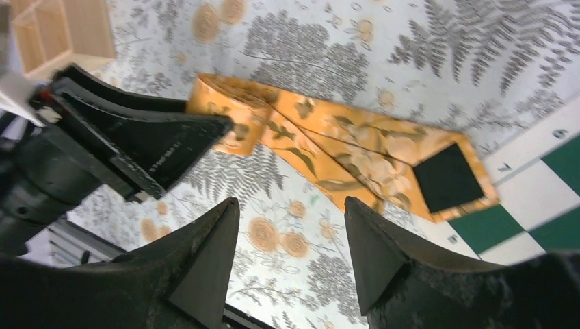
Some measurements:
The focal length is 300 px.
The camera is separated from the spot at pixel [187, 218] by 392 mm.
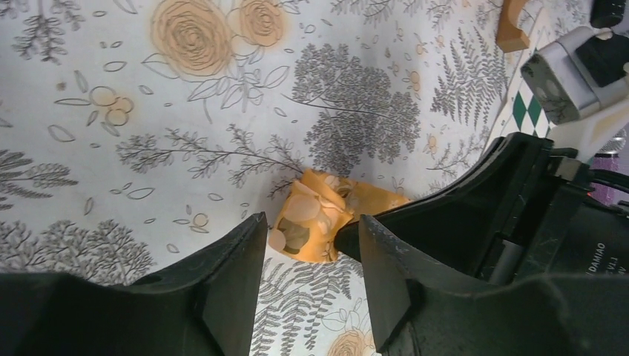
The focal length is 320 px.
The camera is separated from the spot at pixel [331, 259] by 198 mm.
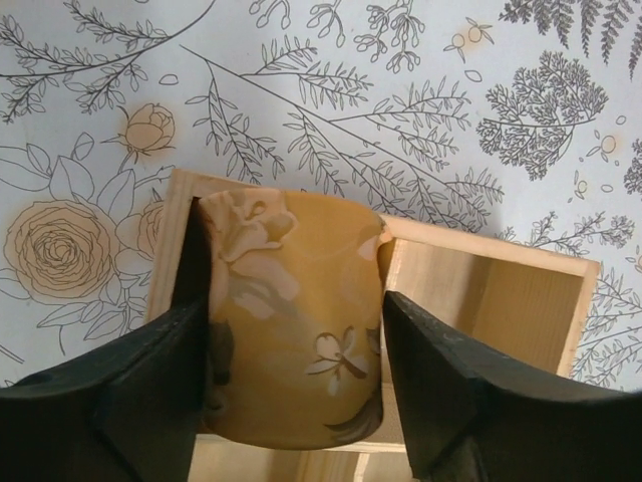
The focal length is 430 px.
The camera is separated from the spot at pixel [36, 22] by 145 mm.
